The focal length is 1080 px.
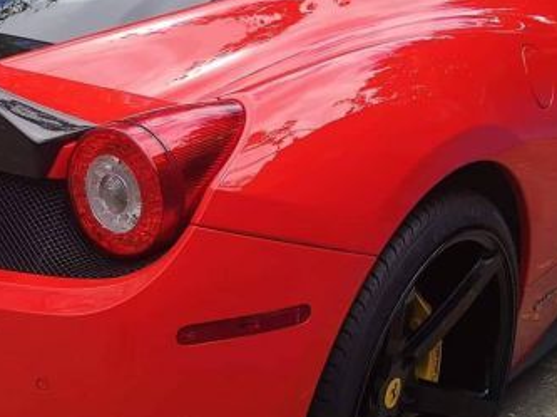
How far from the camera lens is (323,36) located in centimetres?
202

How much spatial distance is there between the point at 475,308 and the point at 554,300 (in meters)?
0.43

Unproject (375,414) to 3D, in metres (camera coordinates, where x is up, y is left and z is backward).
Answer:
(-0.40, -0.19, -2.09)

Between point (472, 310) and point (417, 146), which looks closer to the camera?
point (417, 146)

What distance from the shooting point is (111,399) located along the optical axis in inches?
61.4

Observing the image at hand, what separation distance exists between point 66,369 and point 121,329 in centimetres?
10

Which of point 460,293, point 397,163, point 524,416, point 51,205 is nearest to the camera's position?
point 51,205

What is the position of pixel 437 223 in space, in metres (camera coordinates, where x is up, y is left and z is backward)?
(-0.03, -0.29, -2.04)

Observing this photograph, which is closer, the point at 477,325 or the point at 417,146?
the point at 417,146

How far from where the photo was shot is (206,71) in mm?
1829

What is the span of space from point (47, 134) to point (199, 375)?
426 millimetres

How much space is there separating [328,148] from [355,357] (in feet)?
1.18

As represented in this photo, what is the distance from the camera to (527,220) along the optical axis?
2.45m

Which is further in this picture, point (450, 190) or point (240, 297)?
point (450, 190)

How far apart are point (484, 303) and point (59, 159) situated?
1.19 m

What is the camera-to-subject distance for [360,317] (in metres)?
1.85

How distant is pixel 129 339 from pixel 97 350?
0.05m

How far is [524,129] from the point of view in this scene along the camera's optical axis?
2.31 meters

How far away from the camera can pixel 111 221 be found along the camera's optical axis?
5.14ft

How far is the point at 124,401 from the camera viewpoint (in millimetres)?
1566

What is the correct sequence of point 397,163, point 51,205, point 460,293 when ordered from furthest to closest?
point 460,293 → point 397,163 → point 51,205

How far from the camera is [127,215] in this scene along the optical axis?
156 cm

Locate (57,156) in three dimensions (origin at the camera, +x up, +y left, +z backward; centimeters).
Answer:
(8, 33, -158)
